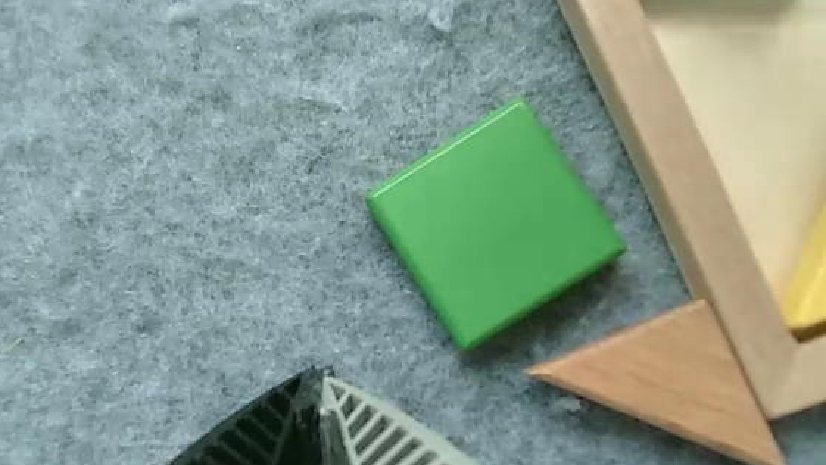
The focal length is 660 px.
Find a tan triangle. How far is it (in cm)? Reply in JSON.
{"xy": [667, 371], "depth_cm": 11.7}
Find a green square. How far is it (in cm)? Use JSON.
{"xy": [493, 225], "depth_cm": 12.2}
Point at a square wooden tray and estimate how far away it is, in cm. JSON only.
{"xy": [710, 78], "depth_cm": 12.6}
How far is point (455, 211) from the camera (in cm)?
12.3
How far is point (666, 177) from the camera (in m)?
0.120
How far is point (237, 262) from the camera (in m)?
0.136
